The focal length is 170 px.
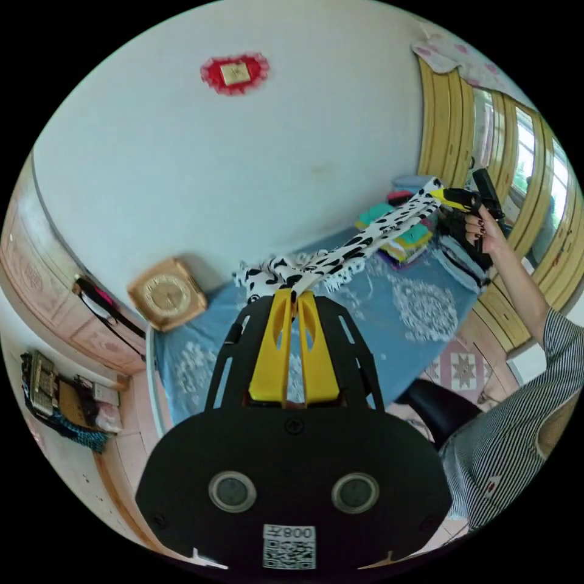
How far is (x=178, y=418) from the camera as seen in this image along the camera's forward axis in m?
0.696

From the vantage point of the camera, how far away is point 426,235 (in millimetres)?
931

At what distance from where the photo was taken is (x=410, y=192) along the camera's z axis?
46.72 inches
